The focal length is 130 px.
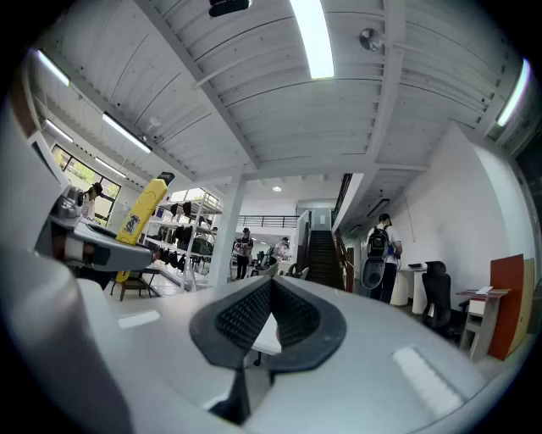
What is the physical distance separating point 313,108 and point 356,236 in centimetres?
553.8

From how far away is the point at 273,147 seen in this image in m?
1.992

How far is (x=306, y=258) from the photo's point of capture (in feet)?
14.466

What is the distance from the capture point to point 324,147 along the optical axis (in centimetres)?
183.3

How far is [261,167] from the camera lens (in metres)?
2.312

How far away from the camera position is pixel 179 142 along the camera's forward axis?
197.0cm

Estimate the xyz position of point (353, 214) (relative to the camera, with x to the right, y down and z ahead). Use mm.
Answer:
(2750, 32, 4036)

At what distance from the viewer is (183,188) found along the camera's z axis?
3.232 metres

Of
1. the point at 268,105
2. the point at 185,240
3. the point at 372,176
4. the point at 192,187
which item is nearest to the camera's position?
the point at 268,105

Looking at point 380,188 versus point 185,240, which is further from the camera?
point 380,188

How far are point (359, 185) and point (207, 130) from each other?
114.72 inches

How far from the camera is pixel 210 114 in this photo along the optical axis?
146.0cm

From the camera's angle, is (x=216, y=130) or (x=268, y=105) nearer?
(x=268, y=105)

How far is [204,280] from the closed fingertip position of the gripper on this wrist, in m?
2.251

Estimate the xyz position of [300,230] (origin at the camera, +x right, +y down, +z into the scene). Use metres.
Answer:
(0.790, 0.525, 3.867)

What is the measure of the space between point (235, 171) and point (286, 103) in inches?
63.36

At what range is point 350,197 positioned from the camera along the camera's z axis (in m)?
2.952

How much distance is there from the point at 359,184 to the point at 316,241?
4.114 meters

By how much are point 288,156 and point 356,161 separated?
1.163m

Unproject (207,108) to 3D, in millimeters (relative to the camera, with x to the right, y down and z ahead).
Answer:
(-943, -1454, 1362)

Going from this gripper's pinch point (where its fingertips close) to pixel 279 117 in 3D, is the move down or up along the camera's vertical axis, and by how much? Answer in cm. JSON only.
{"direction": "up", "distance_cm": 133.4}

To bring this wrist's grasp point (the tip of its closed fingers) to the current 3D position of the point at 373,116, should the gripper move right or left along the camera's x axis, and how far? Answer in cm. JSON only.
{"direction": "right", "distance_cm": 126.6}

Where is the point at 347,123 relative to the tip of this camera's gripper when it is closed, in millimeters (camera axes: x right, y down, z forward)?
(982, -1254, 1254)

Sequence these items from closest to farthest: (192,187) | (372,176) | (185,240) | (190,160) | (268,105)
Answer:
(268,105)
(185,240)
(372,176)
(190,160)
(192,187)

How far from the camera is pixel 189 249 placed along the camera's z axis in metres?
1.555

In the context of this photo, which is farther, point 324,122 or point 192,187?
point 192,187

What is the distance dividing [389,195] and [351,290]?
260.9 centimetres
